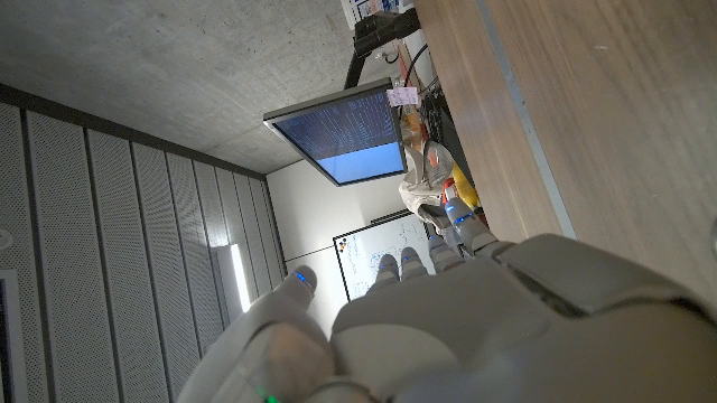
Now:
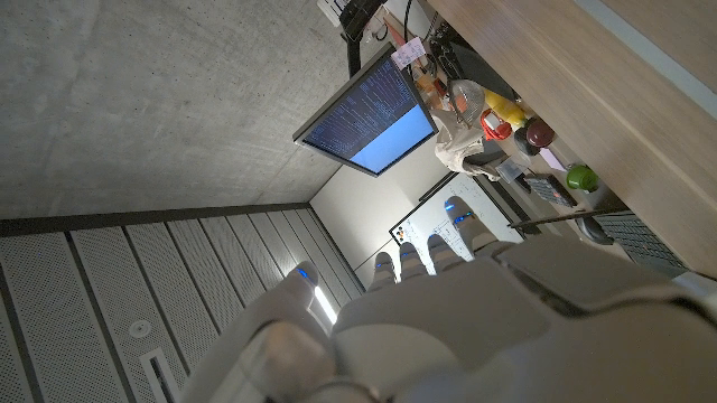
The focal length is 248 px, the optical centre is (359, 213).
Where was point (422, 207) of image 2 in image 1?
[371, 230]
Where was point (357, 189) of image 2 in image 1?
[318, 187]
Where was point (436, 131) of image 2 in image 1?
[405, 171]
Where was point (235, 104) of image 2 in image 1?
[219, 45]
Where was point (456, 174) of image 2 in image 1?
[410, 213]
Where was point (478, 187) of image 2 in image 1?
[425, 234]
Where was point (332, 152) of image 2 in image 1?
[300, 147]
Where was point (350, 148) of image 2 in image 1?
[319, 151]
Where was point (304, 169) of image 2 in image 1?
[271, 142]
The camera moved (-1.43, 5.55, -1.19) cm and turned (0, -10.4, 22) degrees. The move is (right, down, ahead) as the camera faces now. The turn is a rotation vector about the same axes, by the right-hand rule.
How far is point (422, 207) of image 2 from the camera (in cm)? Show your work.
Same point in image 1: (371, 230)
Lens distortion: small
Corrected for the turn = (371, 230) rotated by (0, 10.4, -22) degrees = (422, 216)
Shift in y = 216 − 207 = 9 px, too small to triangulate
Depth ≈ 205.7 cm
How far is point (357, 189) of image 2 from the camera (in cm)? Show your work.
Same point in image 1: (318, 187)
Lens distortion: small
Corrected for the turn = (318, 187) rotated by (0, 10.4, -22) degrees = (356, 196)
Shift in y = 196 − 189 = 7 px, too small to triangulate
Depth ≈ 258.1 cm
